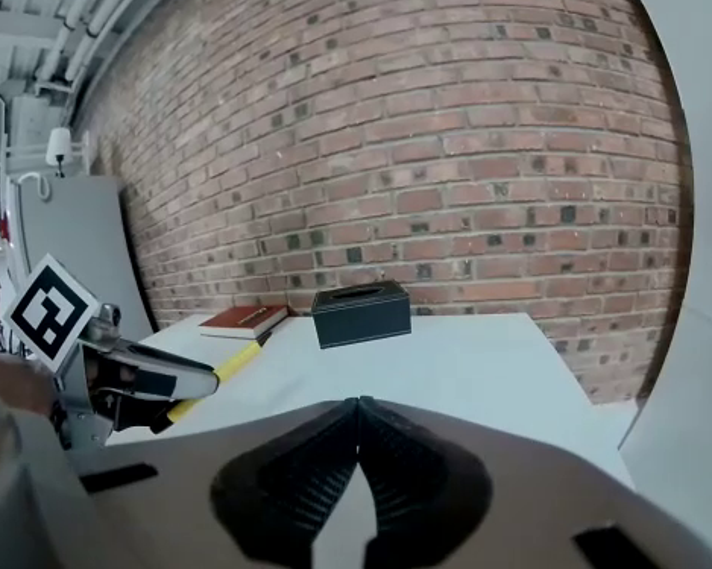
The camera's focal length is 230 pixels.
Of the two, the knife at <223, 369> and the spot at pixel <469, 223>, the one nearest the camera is the knife at <223, 369>.
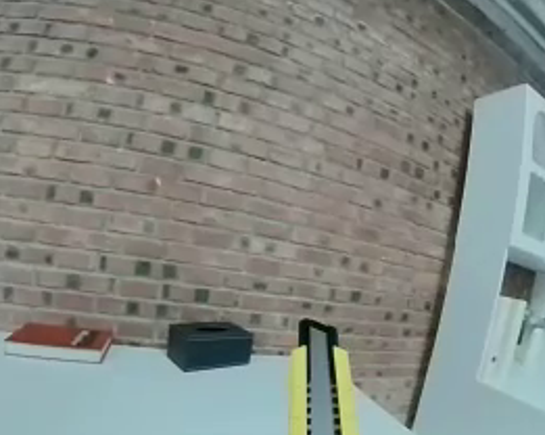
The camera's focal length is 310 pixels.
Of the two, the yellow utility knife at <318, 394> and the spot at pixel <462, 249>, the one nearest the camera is the yellow utility knife at <318, 394>.
